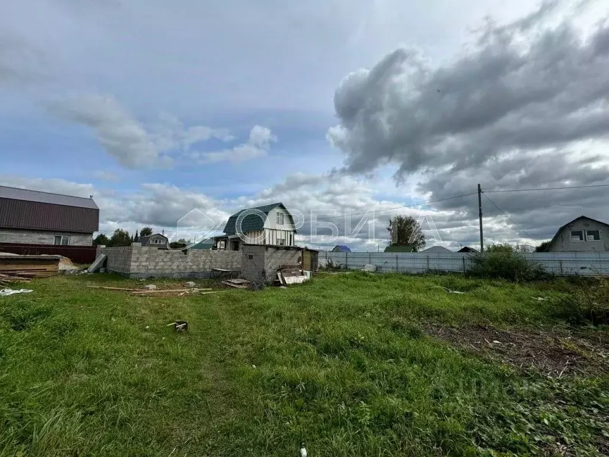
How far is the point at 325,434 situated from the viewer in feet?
8.89

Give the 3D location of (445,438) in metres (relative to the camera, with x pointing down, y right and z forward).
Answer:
(1.89, 1.26, 2.50)

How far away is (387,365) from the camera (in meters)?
4.07

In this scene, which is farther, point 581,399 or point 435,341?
point 435,341

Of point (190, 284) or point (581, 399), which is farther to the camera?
point (190, 284)

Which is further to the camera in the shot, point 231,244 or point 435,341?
point 231,244

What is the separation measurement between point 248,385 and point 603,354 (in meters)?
6.16

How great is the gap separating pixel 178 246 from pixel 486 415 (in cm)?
2483

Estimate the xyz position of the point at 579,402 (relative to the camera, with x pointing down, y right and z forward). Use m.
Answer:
(1.97, 3.12, 3.15)

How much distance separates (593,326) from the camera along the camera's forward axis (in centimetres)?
669

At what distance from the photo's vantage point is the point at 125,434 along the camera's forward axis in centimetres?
262

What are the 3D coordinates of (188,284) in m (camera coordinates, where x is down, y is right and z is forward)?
(2.60, -5.43, 12.99)

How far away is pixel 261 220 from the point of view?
22.8 metres

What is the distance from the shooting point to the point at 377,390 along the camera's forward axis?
340 centimetres

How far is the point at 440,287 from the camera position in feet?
42.0

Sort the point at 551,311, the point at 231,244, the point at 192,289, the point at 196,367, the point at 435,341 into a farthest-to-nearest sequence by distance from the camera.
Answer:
1. the point at 231,244
2. the point at 192,289
3. the point at 551,311
4. the point at 435,341
5. the point at 196,367

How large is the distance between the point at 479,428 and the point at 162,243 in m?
39.3

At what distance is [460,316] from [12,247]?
86.8 feet

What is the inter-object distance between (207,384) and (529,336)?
6646 millimetres

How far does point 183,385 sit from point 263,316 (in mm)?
3498

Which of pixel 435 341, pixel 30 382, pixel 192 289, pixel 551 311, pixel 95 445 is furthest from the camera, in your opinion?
pixel 192 289

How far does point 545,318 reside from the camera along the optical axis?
7.61 meters

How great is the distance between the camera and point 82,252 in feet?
69.4
